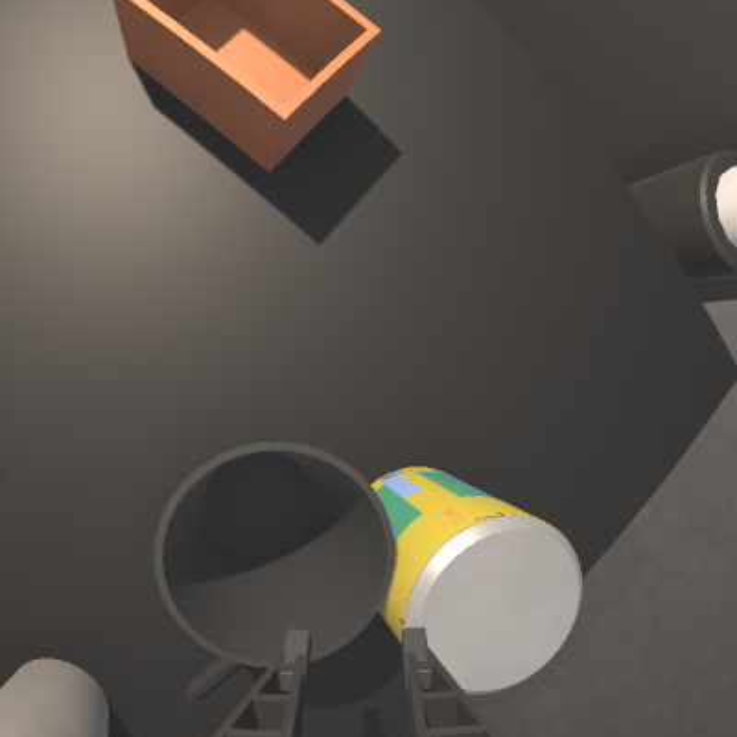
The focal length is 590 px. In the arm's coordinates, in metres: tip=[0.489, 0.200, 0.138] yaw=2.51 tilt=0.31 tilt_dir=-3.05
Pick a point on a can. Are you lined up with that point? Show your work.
Can: pixel (476, 579)
Going straight down, the gripper lands at: (295, 518)
Offset right in the picture ≈ 0.050 m
Offset up in the picture ≈ 0.002 m
Picture right, in the arm's axes = (cos(yaw), sin(yaw)) = (cos(2.51), sin(2.51)) = (-0.807, 0.590)
Picture up, in the arm's axes = (-sin(yaw), cos(yaw)) = (-0.590, -0.807)
Move = offset right × picture right + offset up × picture up = 0.050 × (-0.807, 0.590) + 0.002 × (-0.590, -0.807) = (-0.042, 0.028) m
New position = tip + move = (0.489, 0.200) + (-0.042, 0.028) = (0.447, 0.228) m
Length of the move = √((-0.042)² + 0.028²) = 0.050 m
Lined up (within 0.02 m)? 0.050 ≥ 0.02, so no
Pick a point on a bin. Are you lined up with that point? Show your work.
Bin: pixel (245, 28)
Going straight down, the gripper lands at: (295, 518)
Offset right in the picture ≈ -0.025 m
Offset up in the picture ≈ 0.257 m
Picture right, in the arm's axes = (cos(yaw), sin(yaw)) = (cos(2.51), sin(2.51)) = (-0.807, 0.590)
Picture up, in the arm's axes = (-sin(yaw), cos(yaw)) = (-0.590, -0.807)
Move = offset right × picture right + offset up × picture up = -0.025 × (-0.807, 0.590) + 0.257 × (-0.590, -0.807) = (-0.131, -0.222) m
New position = tip + move = (0.489, 0.200) + (-0.131, -0.222) = (0.358, -0.022) m
Length of the move = √((-0.131)² + (-0.222)²) = 0.258 m
Lined up (within 0.02 m)? 0.258 ≥ 0.02, so no
